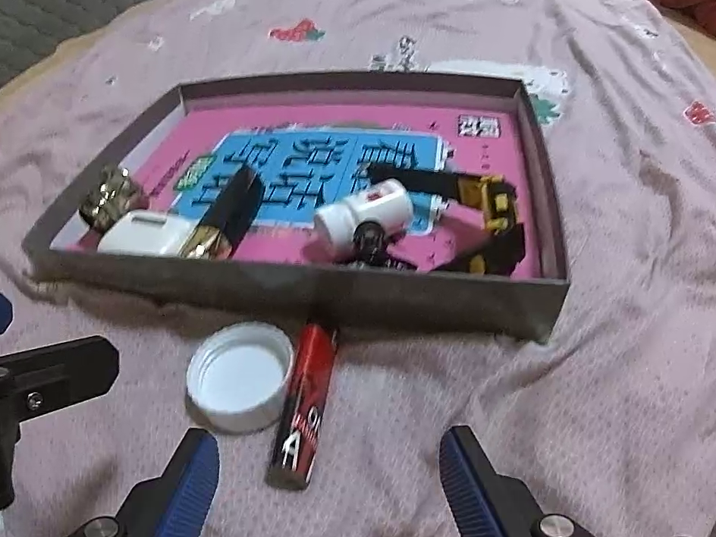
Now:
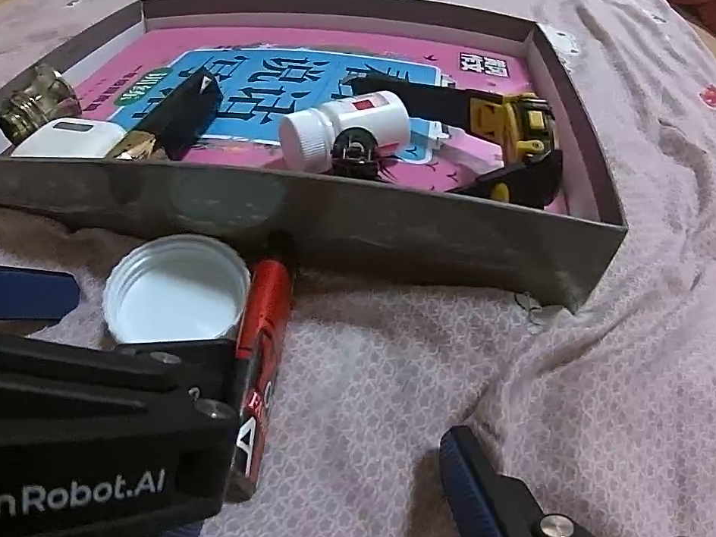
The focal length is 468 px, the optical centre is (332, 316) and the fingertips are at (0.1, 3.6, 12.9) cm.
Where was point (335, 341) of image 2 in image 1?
[366, 377]
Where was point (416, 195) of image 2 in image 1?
[411, 277]
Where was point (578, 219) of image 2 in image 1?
[533, 280]
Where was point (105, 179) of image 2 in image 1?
[185, 270]
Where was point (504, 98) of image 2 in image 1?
[482, 179]
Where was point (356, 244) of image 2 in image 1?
[376, 309]
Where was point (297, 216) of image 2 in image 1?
[330, 293]
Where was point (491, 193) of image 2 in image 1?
[469, 264]
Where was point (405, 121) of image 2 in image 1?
[407, 207]
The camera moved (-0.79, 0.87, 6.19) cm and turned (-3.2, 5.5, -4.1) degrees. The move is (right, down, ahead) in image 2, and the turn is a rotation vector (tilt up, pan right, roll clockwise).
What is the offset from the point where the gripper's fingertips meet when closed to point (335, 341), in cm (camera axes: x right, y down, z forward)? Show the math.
Same point in image 1: (366, 377)
Lens distortion: small
With the camera's turn undone = (366, 377) rotated by (3.2, -5.5, 4.1) degrees = (317, 351)
Disparity in x = 317 − 335 = -18 px
Pixels from centre = 317 − 332 = -15 px
Depth = (focal length × move right − pixels from centre × move ahead) ÷ disparity = (468 × (-0.79) − (-15) × 6.19) ÷ (-18) = (-369.72 − (-92.85)) ÷ (-18) = -276.87 ÷ (-18) = 15.4 cm
Right of the camera = (x − centre x) × depth ÷ focal length = (335 − 332) × 15.4 ÷ 468 = 0.1 cm
Down from the camera = (y − centre y) × depth ÷ focal length = (341 − 316) × 15.4 ÷ 468 = 0.8 cm
From the fingertips = (right, down, depth) − fingertips = (0.1, 0.8, 15.4) − (0.1, 3.6, 12.9) = (0.0, -2.8, 2.5) cm
Would the fingertips close on that exact spot? no
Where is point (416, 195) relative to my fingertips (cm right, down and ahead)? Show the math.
Same point in image 1: (411, 277)
Lens distortion: small
With the camera's turn undone = (411, 277) rotated by (3.2, -5.5, 4.1) degrees = (369, 255)
Disparity in y = 255 − 195 = 60 px
Pixels from centre = 255 − 316 = -61 px
Depth = (focal length × move down − pixels from centre × move ahead) ÷ disparity = (468 × 0.87 − (-61) × 6.19) ÷ 60 = (407.16 − (-377.59)) ÷ 60 = 784.75 ÷ 60 = 13.1 cm
Right of the camera = (x − centre x) × depth ÷ focal length = (416 − 332) × 13.1 ÷ 468 = 2.4 cm
Down from the camera = (y − centre y) × depth ÷ focal length = (195 − 316) × 13.1 ÷ 468 = -3.4 cm
From the fingertips = (right, down, depth) − fingertips = (2.4, -3.4, 13.1) − (0.1, 3.6, 12.9) = (2.3, -7.0, 0.2) cm
Would the fingertips close on that exact spot? no
